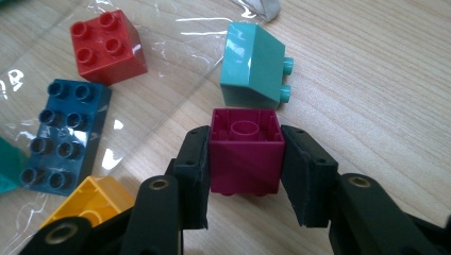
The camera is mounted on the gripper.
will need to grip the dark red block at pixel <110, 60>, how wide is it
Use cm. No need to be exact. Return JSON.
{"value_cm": 4}
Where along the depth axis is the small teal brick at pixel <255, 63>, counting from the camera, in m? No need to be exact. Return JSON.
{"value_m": 0.11}
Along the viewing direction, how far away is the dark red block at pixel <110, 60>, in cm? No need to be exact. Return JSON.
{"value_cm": 12}
